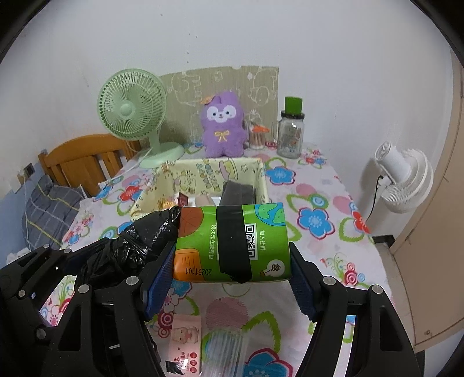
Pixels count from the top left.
Comparing how far the basket and the pink wipes packet are from the camera, the farther is the basket.
The green tissue pack has a width of 0.07 m.
The camera's distance to the green tissue pack comes out to 0.10 m.
